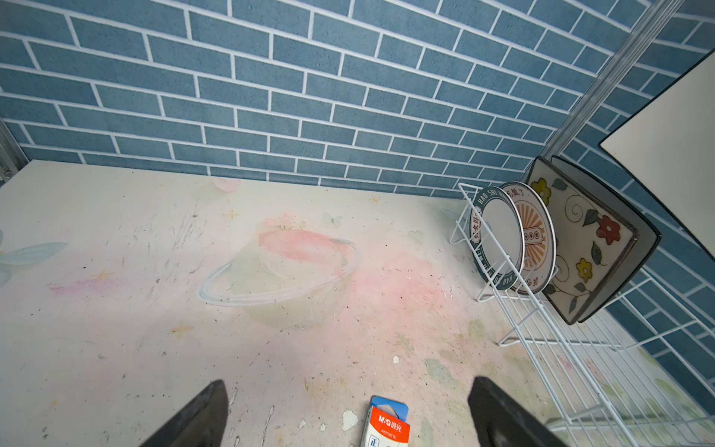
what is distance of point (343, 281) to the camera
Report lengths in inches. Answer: From where the picture was taken, point (343, 281) is about 16.9in away.
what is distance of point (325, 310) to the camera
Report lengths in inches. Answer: From where the picture was taken, point (325, 310) is about 15.1in away.
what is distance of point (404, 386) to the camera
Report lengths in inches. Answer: From where the picture was taken, point (404, 386) is about 13.3in away.
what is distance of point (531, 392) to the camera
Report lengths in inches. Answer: From where the picture was taken, point (531, 392) is about 14.8in away.
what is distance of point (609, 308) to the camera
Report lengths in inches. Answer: From where the picture was taken, point (609, 308) is about 23.3in away.
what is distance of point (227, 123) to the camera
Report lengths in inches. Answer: From where the picture was taken, point (227, 123) is about 19.6in away.
